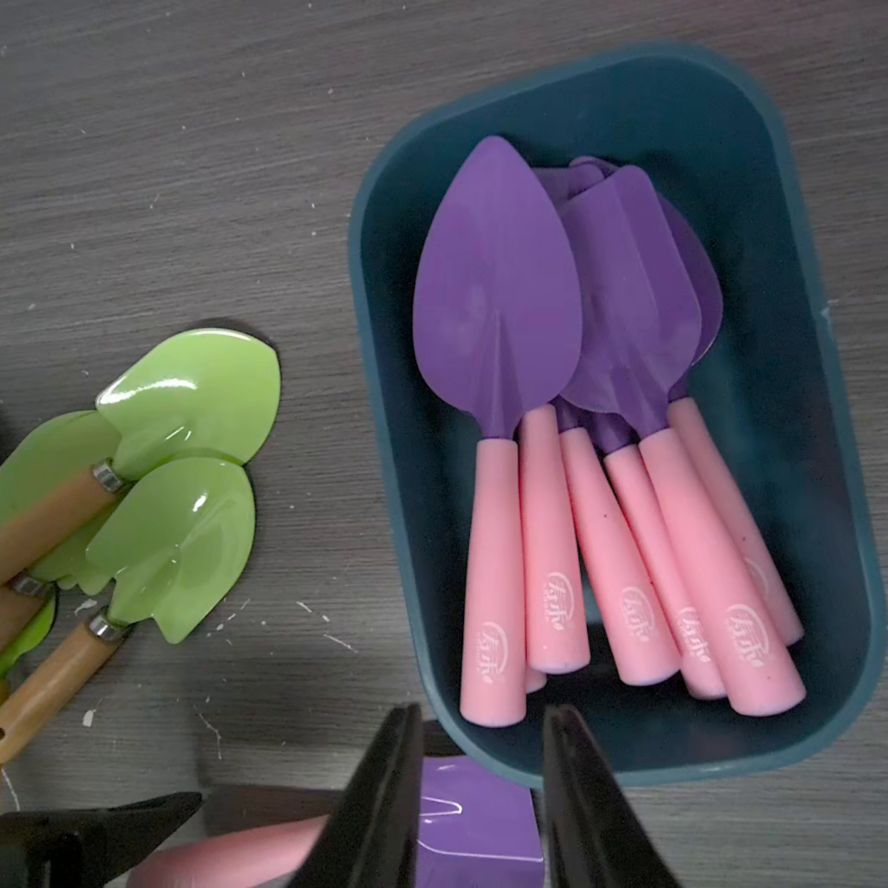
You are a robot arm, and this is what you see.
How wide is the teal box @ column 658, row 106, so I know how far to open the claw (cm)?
I'd put it at 16.5 centimeters.
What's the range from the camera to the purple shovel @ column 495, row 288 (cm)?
That's 21.1 centimeters.
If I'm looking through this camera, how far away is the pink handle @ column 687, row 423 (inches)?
About 8.4 inches from the camera.
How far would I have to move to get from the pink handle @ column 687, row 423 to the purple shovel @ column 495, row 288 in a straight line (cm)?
I get 9.9 centimeters.
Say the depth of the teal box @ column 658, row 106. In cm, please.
Looks like 19.1 centimeters.
